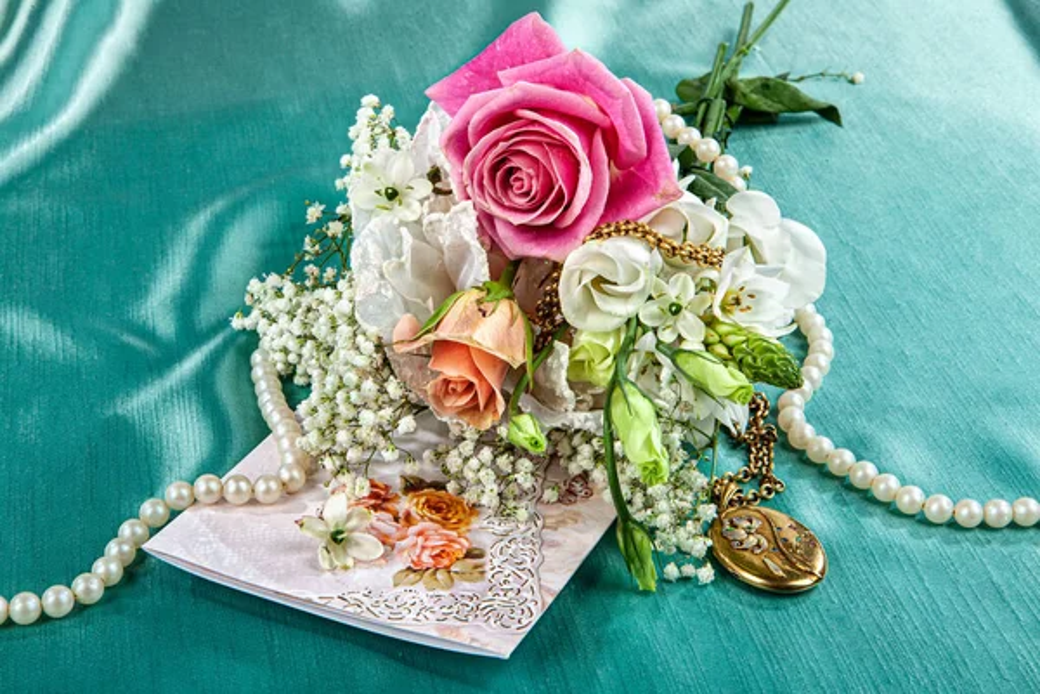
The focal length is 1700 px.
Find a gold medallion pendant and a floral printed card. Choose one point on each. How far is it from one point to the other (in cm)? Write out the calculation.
Gold medallion pendant: at (758, 526), depth ≈ 65.4 cm
Floral printed card: at (390, 590), depth ≈ 61.3 cm
Difference in the image plane ≈ 14.0 cm
Depth difference = 65.4 - 61.3 = 4.1 cm
Total distance = sqrt(difference in the image plane^2 + depth difference^2) = sqrt(14.0^2 + 4.1^2) = 14.6 cm
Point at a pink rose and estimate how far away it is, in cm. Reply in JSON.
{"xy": [550, 143], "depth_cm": 60.3}
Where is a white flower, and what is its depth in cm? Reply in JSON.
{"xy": [415, 266], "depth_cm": 62.1}
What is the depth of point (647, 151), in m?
0.611
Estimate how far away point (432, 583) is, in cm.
61.6
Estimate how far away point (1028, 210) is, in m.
0.830
